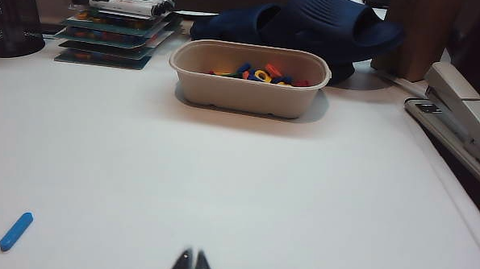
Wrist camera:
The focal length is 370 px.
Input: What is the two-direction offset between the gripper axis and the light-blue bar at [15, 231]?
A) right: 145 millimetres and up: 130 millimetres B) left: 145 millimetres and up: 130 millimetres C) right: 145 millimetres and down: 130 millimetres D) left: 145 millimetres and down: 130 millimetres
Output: D)
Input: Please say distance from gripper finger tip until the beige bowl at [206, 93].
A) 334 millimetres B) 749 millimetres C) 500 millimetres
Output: A)
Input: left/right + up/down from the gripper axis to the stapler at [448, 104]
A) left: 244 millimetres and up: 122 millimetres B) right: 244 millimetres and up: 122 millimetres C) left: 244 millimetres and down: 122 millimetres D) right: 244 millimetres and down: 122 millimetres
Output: D)
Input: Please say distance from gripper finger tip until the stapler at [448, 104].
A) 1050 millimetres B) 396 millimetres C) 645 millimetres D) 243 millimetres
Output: B)
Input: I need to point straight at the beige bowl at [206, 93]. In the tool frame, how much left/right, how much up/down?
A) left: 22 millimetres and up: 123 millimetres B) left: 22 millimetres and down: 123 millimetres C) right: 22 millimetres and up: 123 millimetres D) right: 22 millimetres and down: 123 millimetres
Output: B)
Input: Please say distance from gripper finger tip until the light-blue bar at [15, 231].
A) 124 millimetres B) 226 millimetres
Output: B)
